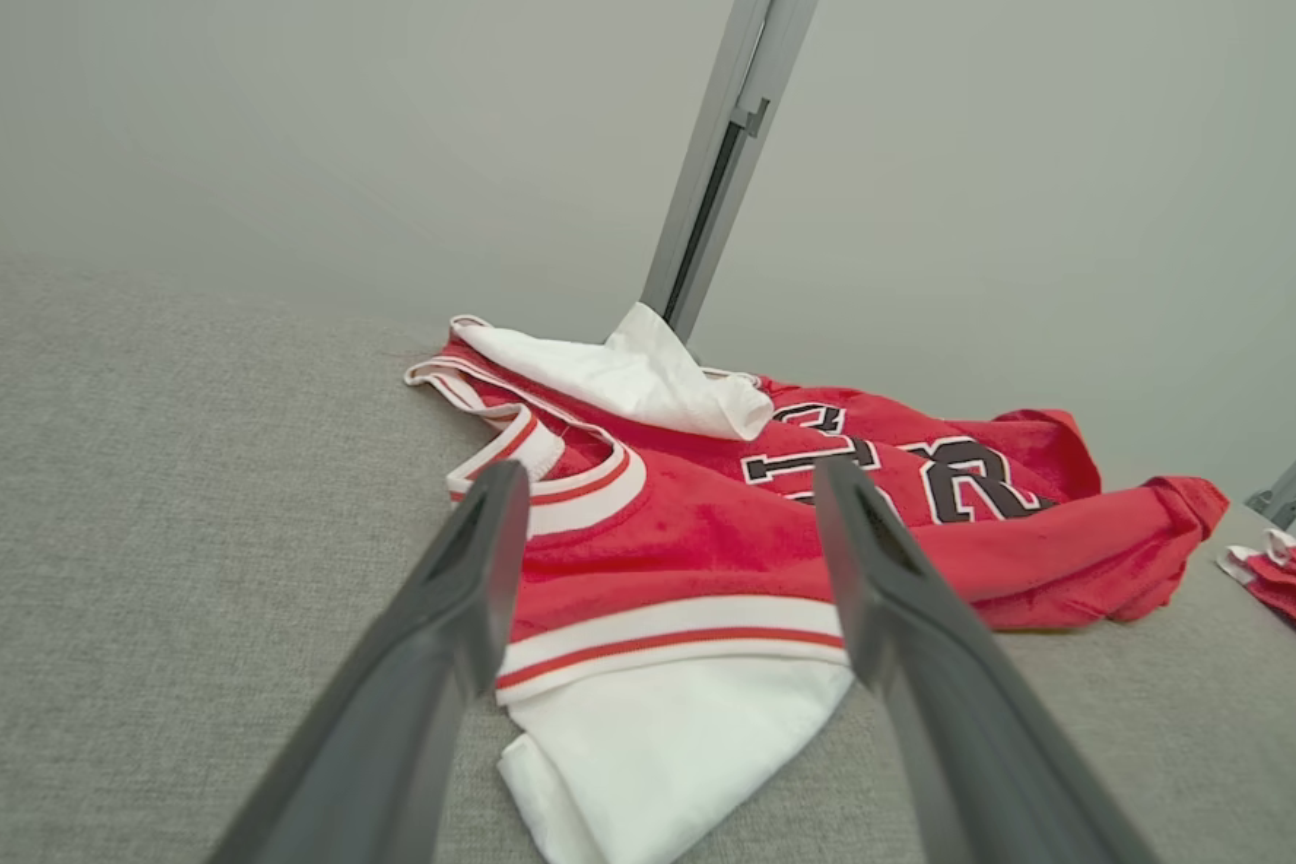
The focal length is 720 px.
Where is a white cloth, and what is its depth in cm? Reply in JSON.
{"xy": [651, 745], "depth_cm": 19.6}
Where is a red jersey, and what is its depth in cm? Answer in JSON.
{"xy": [677, 574], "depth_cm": 23.9}
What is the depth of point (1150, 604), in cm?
35.0
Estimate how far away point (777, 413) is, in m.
0.344
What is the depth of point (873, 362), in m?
0.845
